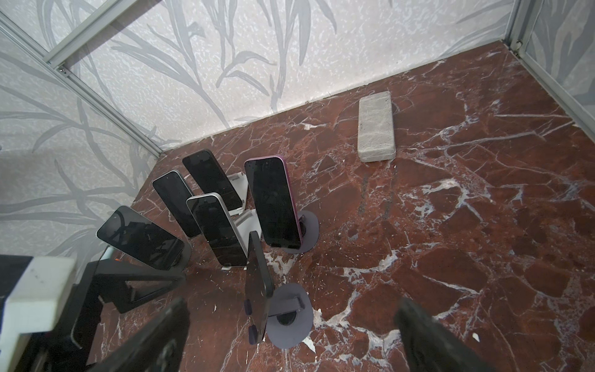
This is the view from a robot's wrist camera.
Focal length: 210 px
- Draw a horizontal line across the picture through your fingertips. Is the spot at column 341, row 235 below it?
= no
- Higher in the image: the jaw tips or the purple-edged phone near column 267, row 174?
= the purple-edged phone near column 267, row 174
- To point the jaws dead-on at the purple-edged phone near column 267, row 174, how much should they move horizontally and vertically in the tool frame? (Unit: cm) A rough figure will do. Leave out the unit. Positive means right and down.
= [-4, 4]
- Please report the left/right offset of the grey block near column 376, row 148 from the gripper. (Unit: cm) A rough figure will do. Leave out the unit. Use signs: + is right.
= 16
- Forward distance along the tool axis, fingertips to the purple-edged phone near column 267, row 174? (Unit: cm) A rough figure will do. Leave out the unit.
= 22
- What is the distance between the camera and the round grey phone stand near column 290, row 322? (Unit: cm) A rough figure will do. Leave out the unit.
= 32
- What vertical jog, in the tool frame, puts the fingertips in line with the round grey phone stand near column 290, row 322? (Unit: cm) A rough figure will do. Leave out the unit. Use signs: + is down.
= 23
